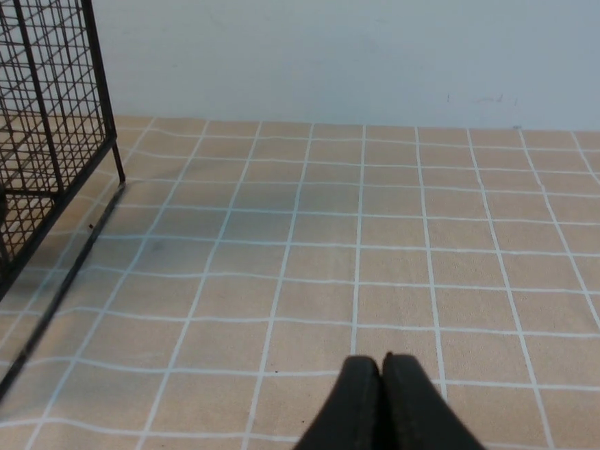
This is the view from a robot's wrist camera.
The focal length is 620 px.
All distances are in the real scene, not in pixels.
Can you measure point (116, 241) to point (445, 135)?
Answer:
30.4 centimetres
If I'm looking through this camera, how far away is point (270, 378)?
Answer:
32.5 centimetres
Which one is farther, camera-wise: point (327, 325) or point (116, 241)?
Answer:
point (116, 241)
What distance is there between point (209, 38) and point (270, 378)?
Answer:
33.9 centimetres
